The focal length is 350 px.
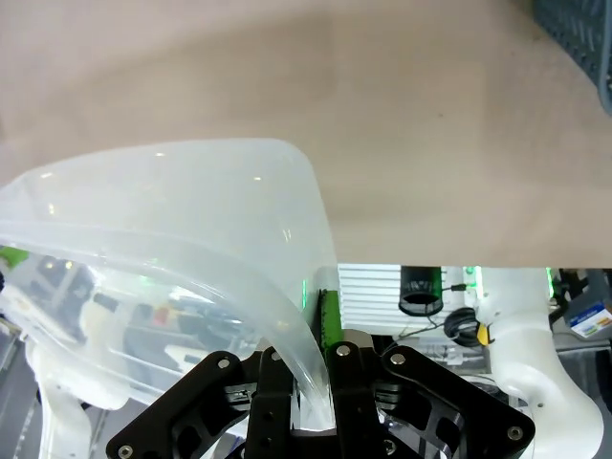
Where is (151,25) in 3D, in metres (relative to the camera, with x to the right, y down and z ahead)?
(-0.138, -0.189, 0.249)

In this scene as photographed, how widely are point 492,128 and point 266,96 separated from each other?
205 millimetres

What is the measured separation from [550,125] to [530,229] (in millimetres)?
137

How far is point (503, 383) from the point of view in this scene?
16.92 inches

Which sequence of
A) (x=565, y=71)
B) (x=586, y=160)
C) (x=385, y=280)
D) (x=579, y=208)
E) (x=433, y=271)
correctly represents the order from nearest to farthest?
(x=565, y=71) → (x=586, y=160) → (x=579, y=208) → (x=433, y=271) → (x=385, y=280)

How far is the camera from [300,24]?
0.779 ft

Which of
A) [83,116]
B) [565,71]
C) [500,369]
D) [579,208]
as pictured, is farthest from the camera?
[500,369]

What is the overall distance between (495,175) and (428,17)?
167 mm

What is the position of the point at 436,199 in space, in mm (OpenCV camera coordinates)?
(135, -38, 343)

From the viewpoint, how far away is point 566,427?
0.312 metres

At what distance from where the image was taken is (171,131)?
34.0 cm

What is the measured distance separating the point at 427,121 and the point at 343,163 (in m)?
0.093

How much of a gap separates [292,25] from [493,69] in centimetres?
16.5

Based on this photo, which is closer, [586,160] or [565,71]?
[565,71]

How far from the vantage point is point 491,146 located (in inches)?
11.13

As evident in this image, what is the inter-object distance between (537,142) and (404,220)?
0.168 metres

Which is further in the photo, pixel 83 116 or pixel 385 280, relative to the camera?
pixel 385 280

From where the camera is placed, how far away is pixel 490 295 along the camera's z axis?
1.692 feet

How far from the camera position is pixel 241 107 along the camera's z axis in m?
0.305

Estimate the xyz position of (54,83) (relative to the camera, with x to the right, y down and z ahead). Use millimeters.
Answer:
(-296, -180, 305)

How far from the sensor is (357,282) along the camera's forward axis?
724 mm

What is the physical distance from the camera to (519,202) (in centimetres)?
32.0

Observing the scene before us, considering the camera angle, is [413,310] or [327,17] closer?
[327,17]
